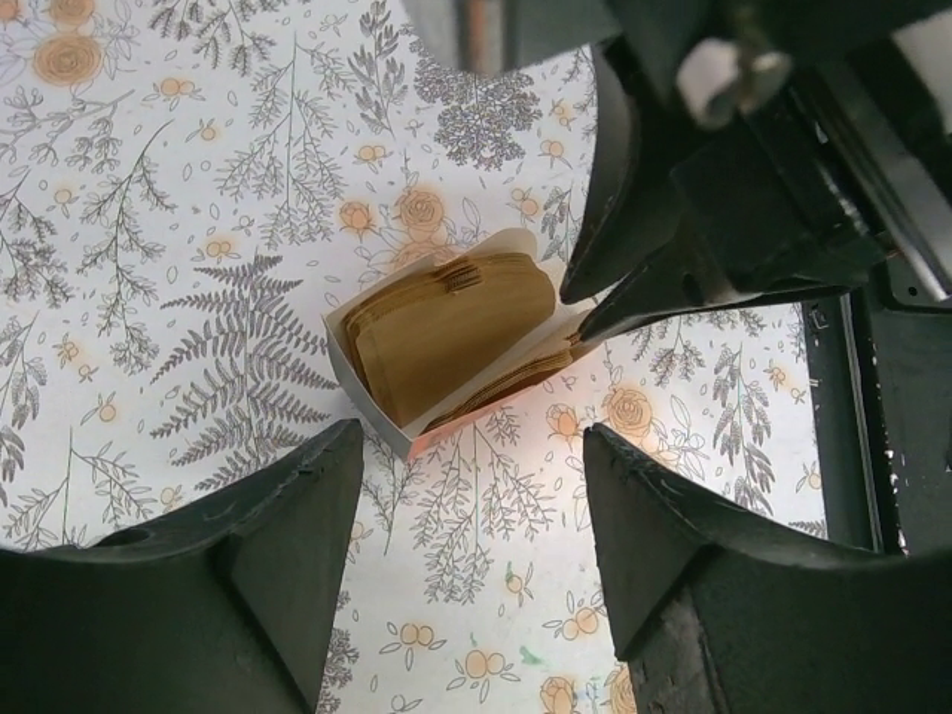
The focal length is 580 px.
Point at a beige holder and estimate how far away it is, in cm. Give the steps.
Position in the image: (444, 341)
Edge pixels: (415, 262), (498, 405)
Size in the image = √((498 - 415)² + (405 - 262)²) = 165 px
Actual size ≈ 6.5 cm
Depth = focal length × actual size / size in the image = 580 × 6.5 / 165 = 22.8 cm
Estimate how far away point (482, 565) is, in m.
0.302
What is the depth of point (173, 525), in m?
0.080
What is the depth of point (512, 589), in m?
0.301
